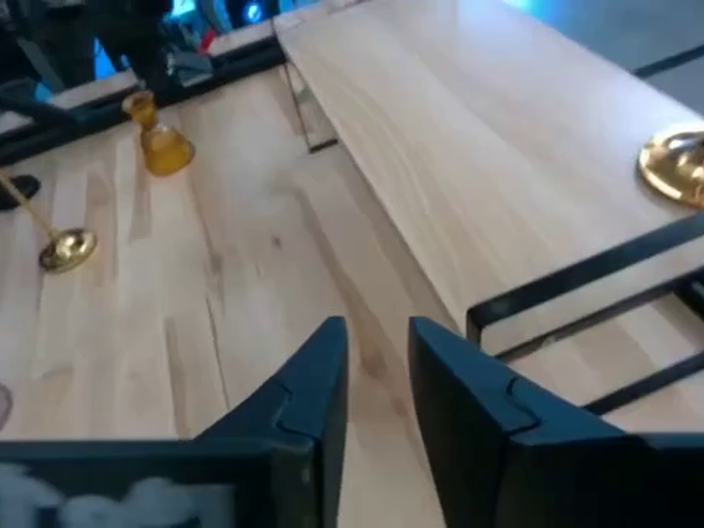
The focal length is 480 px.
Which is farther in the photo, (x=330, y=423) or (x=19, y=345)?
(x=19, y=345)

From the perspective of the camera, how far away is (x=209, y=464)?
3.4cm

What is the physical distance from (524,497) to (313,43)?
0.455 meters

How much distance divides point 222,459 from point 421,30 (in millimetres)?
448

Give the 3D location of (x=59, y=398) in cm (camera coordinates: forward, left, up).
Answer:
(41.6, 26.0, -11.9)

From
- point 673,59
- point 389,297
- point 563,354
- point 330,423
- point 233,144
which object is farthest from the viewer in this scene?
point 673,59

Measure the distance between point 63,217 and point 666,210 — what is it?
63.1cm

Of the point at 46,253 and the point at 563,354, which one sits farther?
the point at 46,253

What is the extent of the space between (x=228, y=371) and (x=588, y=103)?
0.338 m

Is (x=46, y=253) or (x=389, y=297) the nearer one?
(x=389, y=297)

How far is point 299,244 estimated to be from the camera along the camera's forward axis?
0.485 meters

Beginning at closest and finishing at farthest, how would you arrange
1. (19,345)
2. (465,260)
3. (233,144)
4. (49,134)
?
(465,260)
(19,345)
(233,144)
(49,134)

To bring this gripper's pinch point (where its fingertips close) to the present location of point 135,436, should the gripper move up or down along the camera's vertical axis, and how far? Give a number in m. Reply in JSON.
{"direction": "down", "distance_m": 0.120}

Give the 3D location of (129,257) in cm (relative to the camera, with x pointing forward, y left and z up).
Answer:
(52.0, 24.5, 0.7)

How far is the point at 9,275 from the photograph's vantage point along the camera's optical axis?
1.770 feet

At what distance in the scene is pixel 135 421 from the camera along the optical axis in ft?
1.271

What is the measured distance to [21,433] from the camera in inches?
15.73

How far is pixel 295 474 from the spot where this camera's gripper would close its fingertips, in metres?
0.068

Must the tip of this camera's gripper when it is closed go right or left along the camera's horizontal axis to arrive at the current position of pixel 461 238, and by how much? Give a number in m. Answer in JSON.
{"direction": "right", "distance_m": 0.050}

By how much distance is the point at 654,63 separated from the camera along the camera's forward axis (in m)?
1.937

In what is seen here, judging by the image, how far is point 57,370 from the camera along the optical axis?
43.6cm

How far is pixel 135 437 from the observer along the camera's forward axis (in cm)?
37.8

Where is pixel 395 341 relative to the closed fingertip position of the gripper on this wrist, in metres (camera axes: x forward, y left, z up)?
(0.284, -0.027, -0.045)

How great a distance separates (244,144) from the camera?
62.3 cm

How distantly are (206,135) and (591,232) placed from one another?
0.548 meters

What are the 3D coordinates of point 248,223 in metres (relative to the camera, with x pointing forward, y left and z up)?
(0.520, 0.113, 0.044)

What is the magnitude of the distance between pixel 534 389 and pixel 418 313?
0.338 metres
